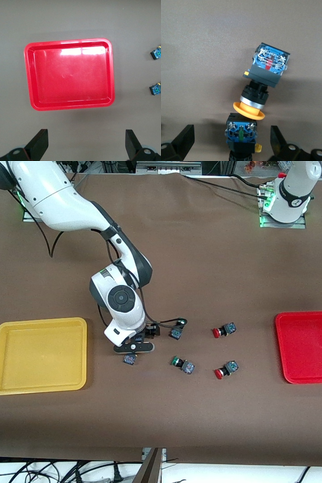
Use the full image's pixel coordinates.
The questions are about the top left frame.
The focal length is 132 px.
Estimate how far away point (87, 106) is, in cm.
51.9
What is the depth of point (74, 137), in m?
0.566
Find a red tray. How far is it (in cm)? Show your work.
Pixel: (28, 74)
Opposite edges: (27, 77), (113, 71)
Apparent span = √((113 - 27)² + (77 - 71)²) = 86 px
Real span ≈ 33.2 cm
Depth = focal length · real span / apparent span = 132 · 33.2 / 86 = 51.0 cm
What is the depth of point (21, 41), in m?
0.513
